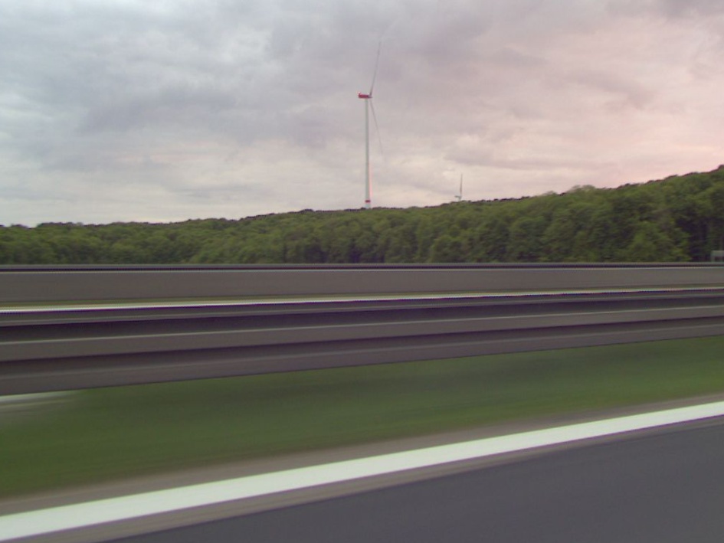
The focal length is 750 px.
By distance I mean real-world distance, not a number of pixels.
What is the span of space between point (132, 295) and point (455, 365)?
3510 mm

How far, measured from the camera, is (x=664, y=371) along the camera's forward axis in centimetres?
756

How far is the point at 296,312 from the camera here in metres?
7.88

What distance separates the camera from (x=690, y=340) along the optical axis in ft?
30.6

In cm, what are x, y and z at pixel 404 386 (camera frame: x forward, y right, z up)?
(675, 38, -98)

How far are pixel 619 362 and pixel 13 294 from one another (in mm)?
6140

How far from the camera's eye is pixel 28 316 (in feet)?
22.5

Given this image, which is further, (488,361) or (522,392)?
(488,361)

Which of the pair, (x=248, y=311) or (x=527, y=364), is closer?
(x=527, y=364)

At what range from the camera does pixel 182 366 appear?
520 cm

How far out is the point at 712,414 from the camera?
6398mm

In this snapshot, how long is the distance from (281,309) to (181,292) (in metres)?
2.66

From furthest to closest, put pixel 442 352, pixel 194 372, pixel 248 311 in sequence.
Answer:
pixel 248 311, pixel 442 352, pixel 194 372

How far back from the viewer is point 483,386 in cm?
669

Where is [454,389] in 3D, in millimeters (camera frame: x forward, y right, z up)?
(6348, 781, -947)

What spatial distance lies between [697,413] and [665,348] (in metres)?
2.19

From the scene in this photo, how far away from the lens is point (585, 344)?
7049 millimetres

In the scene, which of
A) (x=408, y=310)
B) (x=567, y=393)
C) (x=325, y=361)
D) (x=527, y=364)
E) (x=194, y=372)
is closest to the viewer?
(x=194, y=372)

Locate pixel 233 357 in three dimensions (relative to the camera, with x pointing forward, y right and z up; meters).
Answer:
(5.32, -0.89, -0.57)

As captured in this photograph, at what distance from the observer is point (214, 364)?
5.26 metres

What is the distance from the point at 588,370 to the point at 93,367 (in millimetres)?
4711

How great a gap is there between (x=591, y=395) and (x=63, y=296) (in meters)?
4.41

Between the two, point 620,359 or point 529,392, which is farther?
point 620,359
